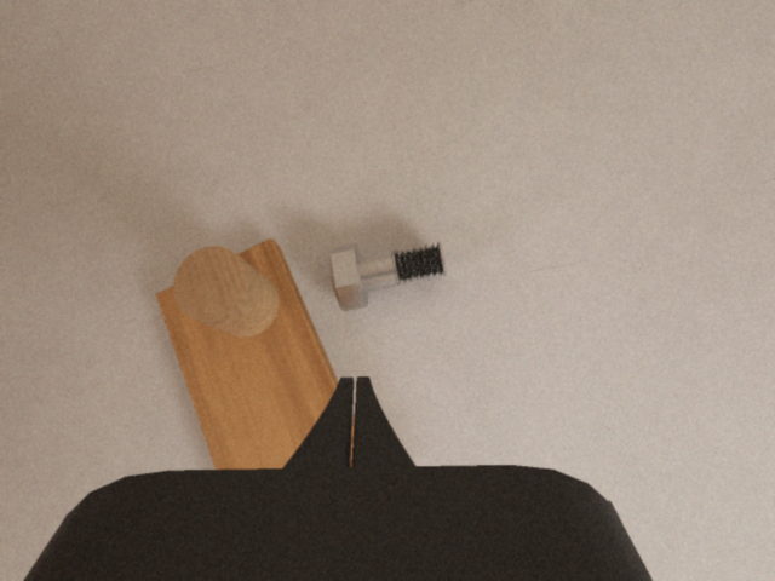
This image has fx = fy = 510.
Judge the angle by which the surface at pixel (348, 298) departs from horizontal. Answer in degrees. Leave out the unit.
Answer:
60
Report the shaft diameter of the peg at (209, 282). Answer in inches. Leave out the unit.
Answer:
1.4
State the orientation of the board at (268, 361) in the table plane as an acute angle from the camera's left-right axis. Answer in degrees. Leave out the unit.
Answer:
65
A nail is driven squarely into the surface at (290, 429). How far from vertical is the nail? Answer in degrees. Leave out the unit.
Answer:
0
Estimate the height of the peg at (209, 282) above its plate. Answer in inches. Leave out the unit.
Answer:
1.7
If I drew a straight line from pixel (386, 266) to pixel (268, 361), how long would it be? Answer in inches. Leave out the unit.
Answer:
3.1
